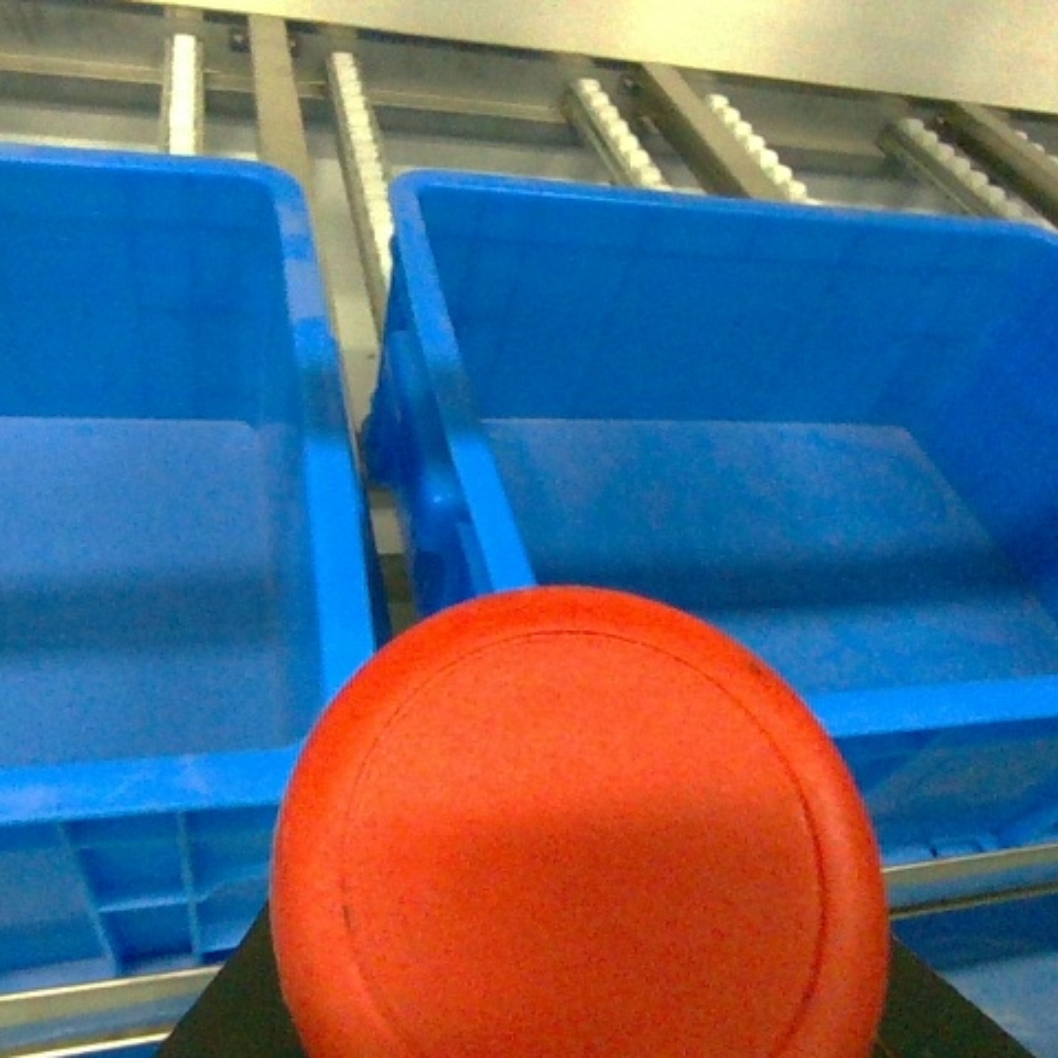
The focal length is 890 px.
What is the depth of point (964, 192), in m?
1.084
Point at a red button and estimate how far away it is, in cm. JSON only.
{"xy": [580, 829], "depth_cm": 6.6}
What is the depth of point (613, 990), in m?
0.063
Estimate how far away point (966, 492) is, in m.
0.611
